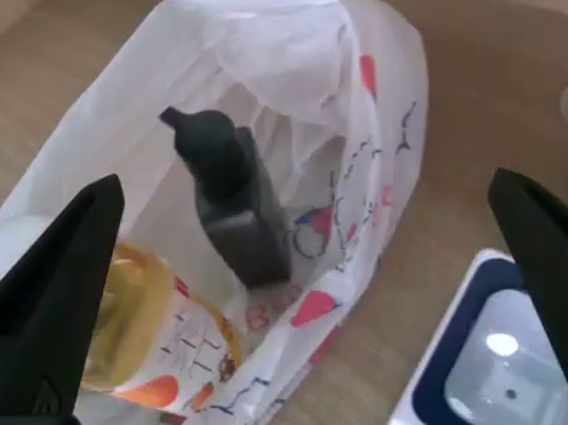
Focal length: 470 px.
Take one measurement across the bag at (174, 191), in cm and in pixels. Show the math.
True size: about 20.2 cm
Edges: (65, 116), (348, 311)
Size in pixels = sqrt((348 - 65)^2 + (311 - 116)^2) = 344 px
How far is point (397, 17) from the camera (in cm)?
27.1
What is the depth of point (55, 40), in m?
0.521
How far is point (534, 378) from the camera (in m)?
0.199
